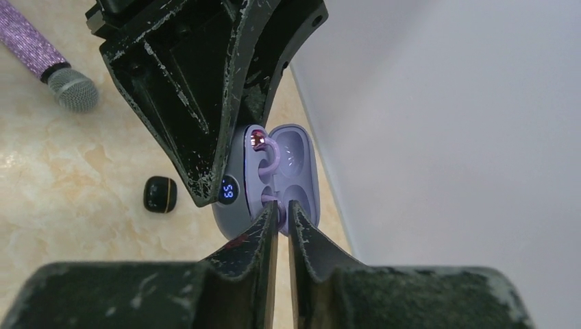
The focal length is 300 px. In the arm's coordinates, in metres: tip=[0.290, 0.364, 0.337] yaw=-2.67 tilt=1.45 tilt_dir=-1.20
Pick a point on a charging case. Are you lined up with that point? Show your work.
Charging case: at (291, 184)
Where the gripper would land if lowered vertically: (115, 287)
Offset right in the image ≈ 0.004 m
Offset up in the image ≈ 0.014 m
Image right, in the arm's axes = (cos(yaw), sin(yaw)) = (cos(-2.67), sin(-2.67)) = (-0.891, -0.454)
Image up, in the arm's axes = (-sin(yaw), cos(yaw)) = (0.454, -0.891)
Move = offset right × image right + offset up × image up = 0.004 × (-0.891, -0.454) + 0.014 × (0.454, -0.891) = (0.003, -0.014) m
New position = tip + move = (0.290, 0.364) + (0.003, -0.014) = (0.293, 0.350) m
Distance to move = √(0.003² + (-0.014)²) = 0.014 m
Lined up (within 0.02 m)? 0.014 < 0.02, so yes
